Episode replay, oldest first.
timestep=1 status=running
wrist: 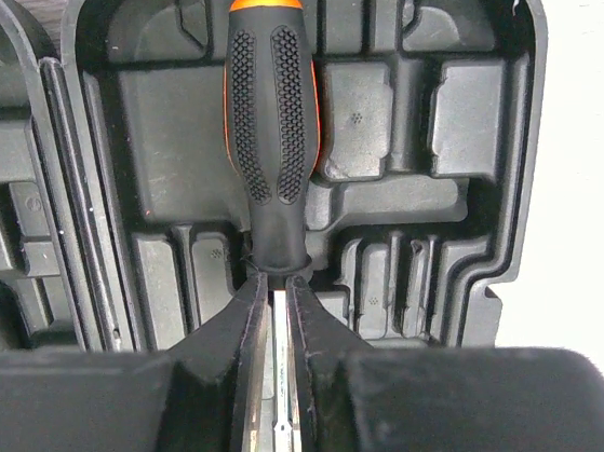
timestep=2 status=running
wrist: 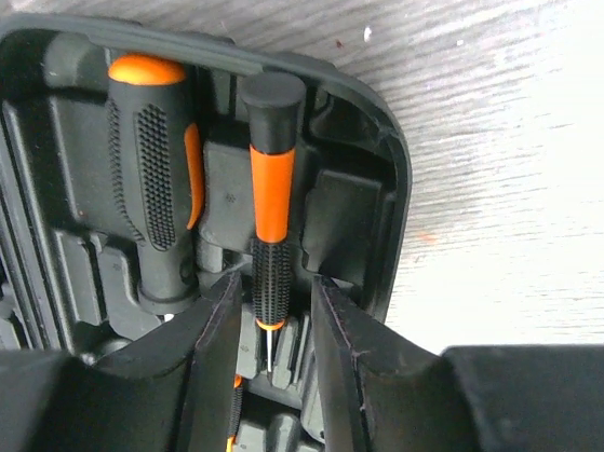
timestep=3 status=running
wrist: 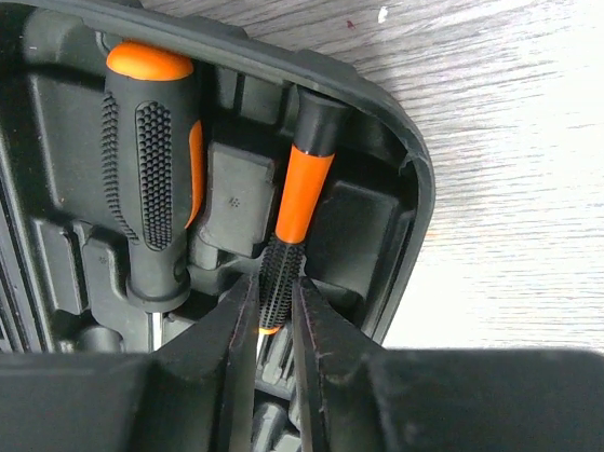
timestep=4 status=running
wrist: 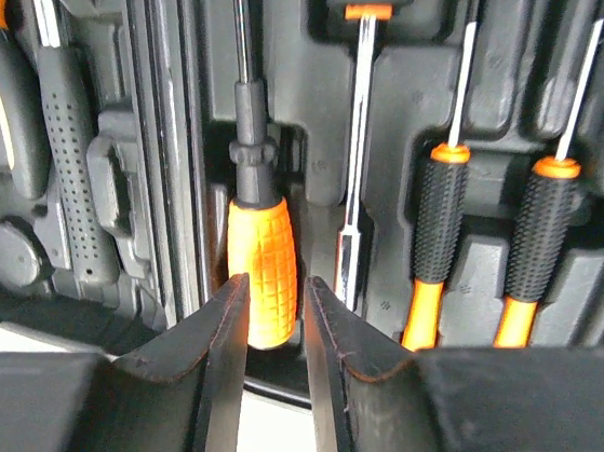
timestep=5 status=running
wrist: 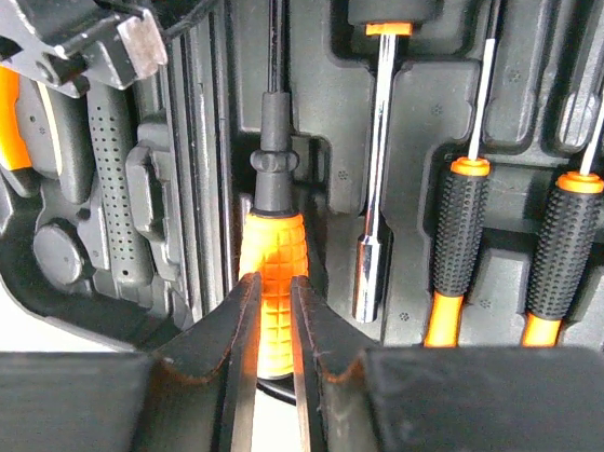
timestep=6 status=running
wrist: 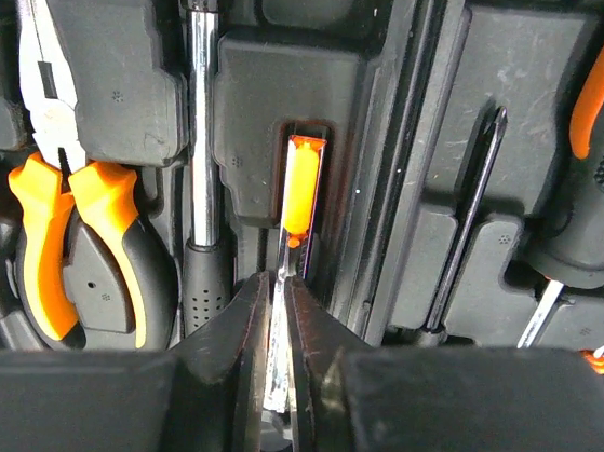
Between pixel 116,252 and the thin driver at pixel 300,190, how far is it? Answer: 7 centimetres.
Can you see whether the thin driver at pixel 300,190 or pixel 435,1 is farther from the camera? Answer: The thin driver at pixel 300,190.
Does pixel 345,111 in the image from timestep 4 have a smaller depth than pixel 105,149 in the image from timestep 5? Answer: Yes.
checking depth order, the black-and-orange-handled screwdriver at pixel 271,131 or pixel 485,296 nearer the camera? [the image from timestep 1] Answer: The black-and-orange-handled screwdriver at pixel 271,131.
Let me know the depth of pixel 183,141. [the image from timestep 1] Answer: 15 centimetres.
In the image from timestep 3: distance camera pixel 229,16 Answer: 12 centimetres.
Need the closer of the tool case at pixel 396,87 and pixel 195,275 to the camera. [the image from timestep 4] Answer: The tool case at pixel 396,87.
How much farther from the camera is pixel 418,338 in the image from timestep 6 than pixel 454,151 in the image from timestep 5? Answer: 3 centimetres.
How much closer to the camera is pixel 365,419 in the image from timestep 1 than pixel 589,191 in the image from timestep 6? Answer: 9 centimetres.
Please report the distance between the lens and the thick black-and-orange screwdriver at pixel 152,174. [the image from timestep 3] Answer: 12 centimetres.
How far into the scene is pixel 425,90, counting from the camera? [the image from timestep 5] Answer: 13 centimetres.
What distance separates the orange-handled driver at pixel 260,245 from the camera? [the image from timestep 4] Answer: 15 centimetres.
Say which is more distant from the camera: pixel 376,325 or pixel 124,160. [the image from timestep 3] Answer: Pixel 376,325.
